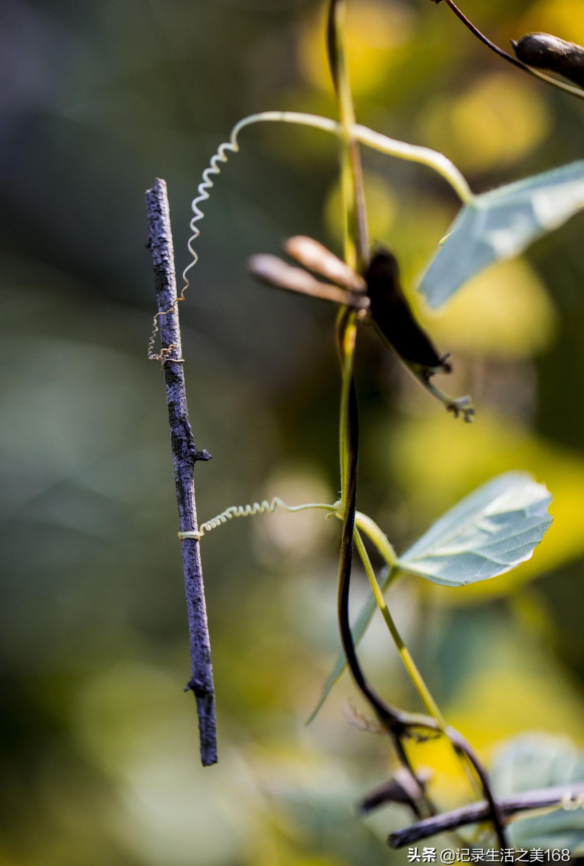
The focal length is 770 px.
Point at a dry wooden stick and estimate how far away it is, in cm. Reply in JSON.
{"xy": [181, 465], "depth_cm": 19.3}
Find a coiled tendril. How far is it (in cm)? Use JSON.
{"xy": [251, 512], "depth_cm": 21.1}
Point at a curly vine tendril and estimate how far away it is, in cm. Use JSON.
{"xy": [314, 124], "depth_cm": 17.5}
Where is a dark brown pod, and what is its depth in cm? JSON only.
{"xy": [399, 317], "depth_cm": 15.8}
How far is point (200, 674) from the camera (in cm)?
18.6
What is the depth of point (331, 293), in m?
0.154
